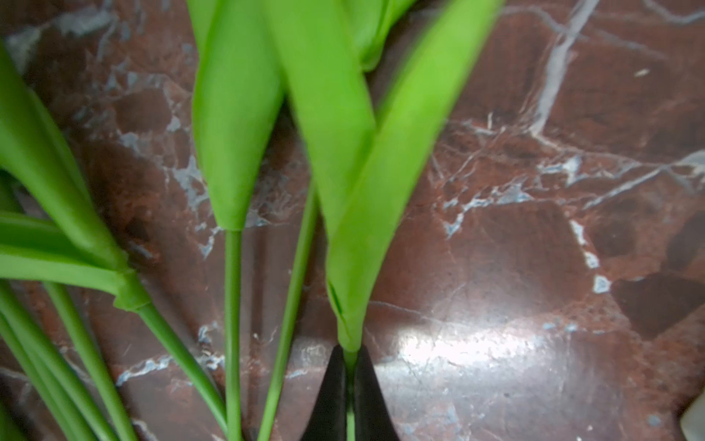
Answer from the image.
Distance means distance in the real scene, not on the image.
Operator: Distance, the point at column 543, row 352 to the point at column 218, row 369? No need to be exact. Answer in a sentence.
Robot: Going straight from the point at column 543, row 352 to the point at column 218, row 369 covers 0.13 m.
Operator: How far off is the point at column 543, row 352 from whoever took this picture? No need to be exact. Answer in a sentence.
Robot: The point at column 543, row 352 sits 0.09 m from the camera.
Operator: depth from camera for the point at column 401, row 256
No need to be exact. Answer in a sentence.
Robot: The distance between the camera and the point at column 401, row 256 comes out to 0.09 m.
Operator: Could you figure out which of the point at column 218, row 369 and the point at column 563, row 140 is farther away? Answer in a sentence.
Robot: From the camera's viewpoint, the farther of the point at column 218, row 369 and the point at column 563, row 140 is the point at column 218, row 369.
Operator: Range to the point at column 220, row 196? No need to be exact. Answer in a sentence.
Robot: From the viewpoint of this photo, the point at column 220, row 196 is 0.07 m away.
